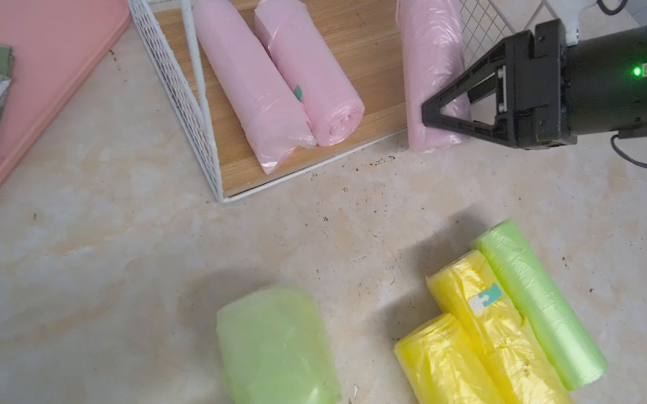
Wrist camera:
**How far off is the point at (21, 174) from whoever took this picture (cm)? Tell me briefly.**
The distance from the camera to the point at (21, 174) is 28.7 centimetres.

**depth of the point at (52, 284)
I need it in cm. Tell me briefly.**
The camera sees the point at (52, 284) at a depth of 26.0 centimetres.

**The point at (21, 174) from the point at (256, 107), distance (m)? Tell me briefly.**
The distance separating the point at (21, 174) and the point at (256, 107) is roughly 0.176 metres.

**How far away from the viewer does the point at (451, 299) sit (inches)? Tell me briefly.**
The range from the camera to the point at (451, 299) is 10.3 inches.

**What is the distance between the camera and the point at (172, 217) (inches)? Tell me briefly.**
In this image, the depth of the point at (172, 217) is roughly 11.5 inches.

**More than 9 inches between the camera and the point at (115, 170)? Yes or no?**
Yes.

